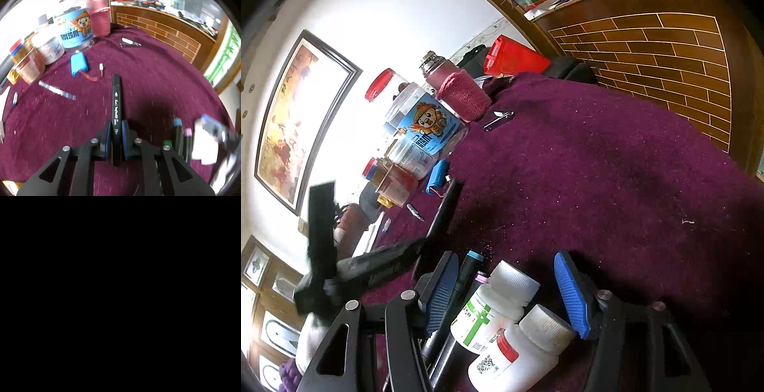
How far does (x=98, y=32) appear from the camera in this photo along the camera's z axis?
0.243 meters

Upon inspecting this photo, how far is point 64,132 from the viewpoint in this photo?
128 mm

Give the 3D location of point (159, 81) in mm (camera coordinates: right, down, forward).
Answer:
(87, -36, 167)

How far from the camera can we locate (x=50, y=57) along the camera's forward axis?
20.3cm

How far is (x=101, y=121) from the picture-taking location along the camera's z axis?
0.445ft

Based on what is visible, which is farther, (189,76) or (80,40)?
(80,40)

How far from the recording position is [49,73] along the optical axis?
195mm

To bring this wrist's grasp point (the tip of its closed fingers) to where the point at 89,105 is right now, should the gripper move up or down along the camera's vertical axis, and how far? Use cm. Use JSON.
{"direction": "up", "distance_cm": 2.5}

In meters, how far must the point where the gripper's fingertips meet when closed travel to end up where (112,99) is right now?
0.037

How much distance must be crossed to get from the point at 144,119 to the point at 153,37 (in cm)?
27.4

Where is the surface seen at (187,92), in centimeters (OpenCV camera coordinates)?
(14.9, -1.5, 15.2)

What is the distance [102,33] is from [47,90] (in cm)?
24.2

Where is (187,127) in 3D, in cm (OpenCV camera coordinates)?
(12.4, 4.8, 11.9)

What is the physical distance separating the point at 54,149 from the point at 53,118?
0.183 feet

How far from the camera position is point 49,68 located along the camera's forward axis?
208mm

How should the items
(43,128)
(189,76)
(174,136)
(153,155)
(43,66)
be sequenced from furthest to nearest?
(43,66) > (189,76) > (43,128) > (174,136) > (153,155)

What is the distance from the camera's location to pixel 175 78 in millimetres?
171

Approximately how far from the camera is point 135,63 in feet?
0.629

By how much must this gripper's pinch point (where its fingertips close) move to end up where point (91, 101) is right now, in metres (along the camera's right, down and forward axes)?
(-0.040, -0.032, 0.022)

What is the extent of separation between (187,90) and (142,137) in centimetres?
14.1

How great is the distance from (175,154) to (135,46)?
25.5 centimetres

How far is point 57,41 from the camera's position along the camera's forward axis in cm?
18.8

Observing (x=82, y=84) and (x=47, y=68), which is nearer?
(x=82, y=84)

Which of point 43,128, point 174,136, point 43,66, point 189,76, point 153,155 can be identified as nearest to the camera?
point 153,155

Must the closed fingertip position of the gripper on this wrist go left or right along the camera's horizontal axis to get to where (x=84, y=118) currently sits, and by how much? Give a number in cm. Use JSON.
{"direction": "left", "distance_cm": 4.8}

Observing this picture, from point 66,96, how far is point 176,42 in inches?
32.33

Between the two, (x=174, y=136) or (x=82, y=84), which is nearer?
(x=174, y=136)
